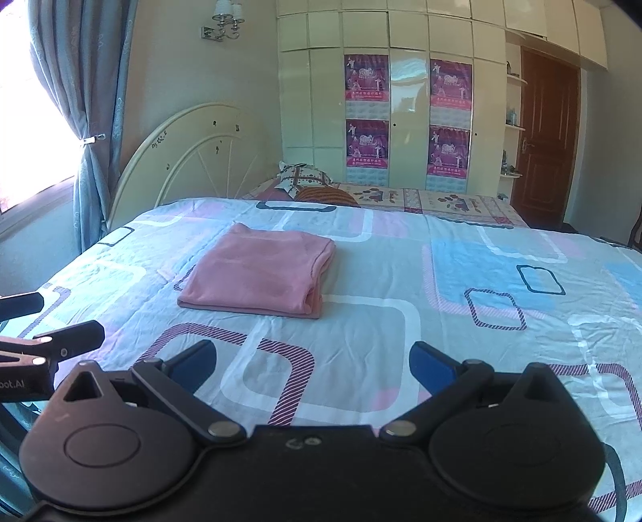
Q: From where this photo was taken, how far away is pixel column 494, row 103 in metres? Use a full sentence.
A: The range from the camera to pixel column 494, row 103 is 2.02m.
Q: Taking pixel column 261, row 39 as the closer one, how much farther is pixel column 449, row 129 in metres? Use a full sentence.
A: The additional distance from the camera to pixel column 449, row 129, beyond pixel column 261, row 39, is 0.38m.
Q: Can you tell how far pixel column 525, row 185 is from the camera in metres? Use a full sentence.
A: The camera sees pixel column 525, row 185 at a depth of 2.69m.
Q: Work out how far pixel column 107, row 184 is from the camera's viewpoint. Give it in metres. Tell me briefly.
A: The camera depth at pixel column 107, row 184 is 0.88m.
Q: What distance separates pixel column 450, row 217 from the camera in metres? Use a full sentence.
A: In this image, the depth of pixel column 450, row 217 is roughly 1.66m.
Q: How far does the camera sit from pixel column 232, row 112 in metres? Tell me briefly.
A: From the lens, pixel column 232, row 112 is about 1.69m away.
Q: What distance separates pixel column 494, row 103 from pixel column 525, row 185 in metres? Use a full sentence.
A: Measured point to point, pixel column 494, row 103 and pixel column 525, row 185 are 1.16m apart.
